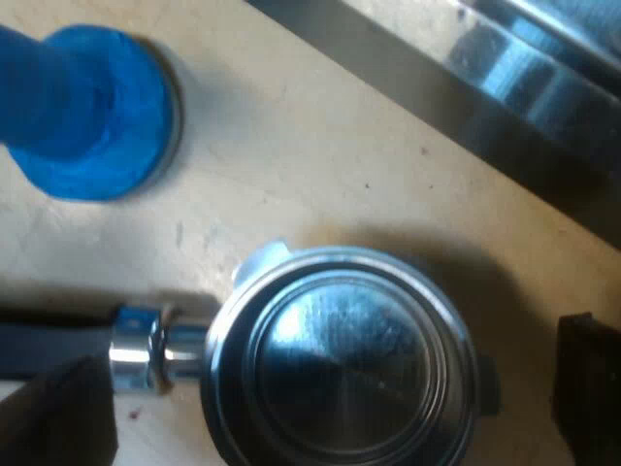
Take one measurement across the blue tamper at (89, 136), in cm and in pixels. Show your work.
Real span ≈ 4.8 cm
Edge pixels: (89, 25), (89, 199)
Span in pixels = 199 − 25 = 174 px
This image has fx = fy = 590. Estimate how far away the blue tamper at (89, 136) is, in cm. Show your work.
Distance from the camera = focal length × real span / span in pixels = 590 × 4.8 / 174 = 16.3 cm
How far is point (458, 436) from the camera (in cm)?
12.6
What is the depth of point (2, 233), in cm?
18.7
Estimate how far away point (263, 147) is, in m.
0.171
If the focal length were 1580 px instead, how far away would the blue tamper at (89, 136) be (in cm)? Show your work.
Distance from the camera = focal length × real span / span in pixels = 1580 × 4.8 / 174 = 43.6 cm
